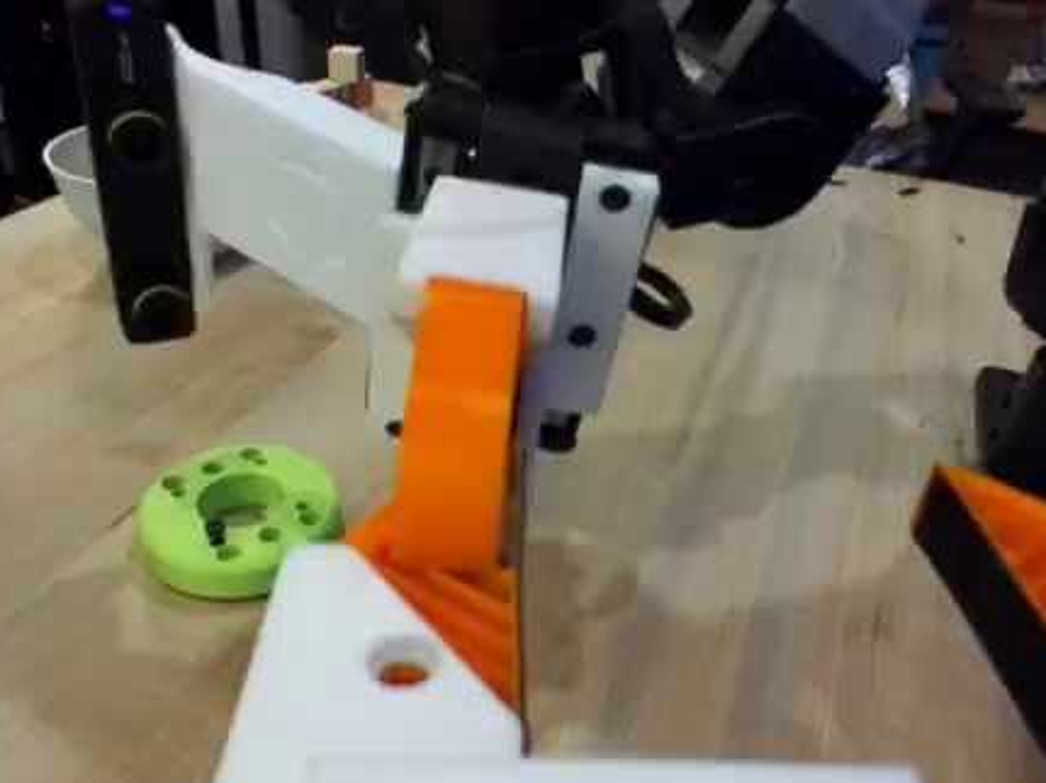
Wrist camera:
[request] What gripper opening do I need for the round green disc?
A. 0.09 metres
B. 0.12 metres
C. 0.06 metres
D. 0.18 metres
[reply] A
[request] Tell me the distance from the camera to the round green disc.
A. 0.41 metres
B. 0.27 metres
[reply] A
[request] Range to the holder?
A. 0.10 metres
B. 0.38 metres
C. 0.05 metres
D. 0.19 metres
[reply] B
